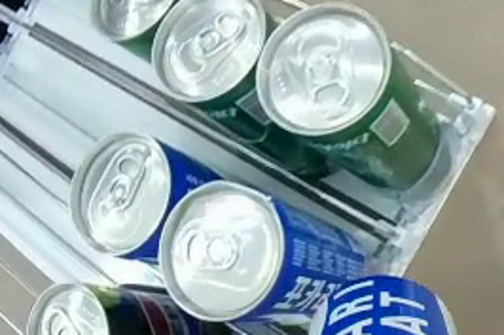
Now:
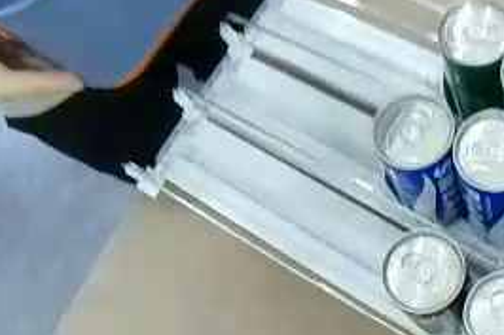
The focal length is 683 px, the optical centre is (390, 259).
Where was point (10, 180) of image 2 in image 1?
out of view
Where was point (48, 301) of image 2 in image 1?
hidden
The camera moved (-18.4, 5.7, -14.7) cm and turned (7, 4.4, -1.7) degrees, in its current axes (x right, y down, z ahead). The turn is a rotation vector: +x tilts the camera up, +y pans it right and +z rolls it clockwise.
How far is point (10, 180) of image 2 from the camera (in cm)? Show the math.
Same point in image 1: out of view, so can't triangulate
Depth: about 171.9 cm
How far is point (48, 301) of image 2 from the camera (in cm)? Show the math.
Same point in image 1: hidden, so can't triangulate
Depth: about 160.0 cm
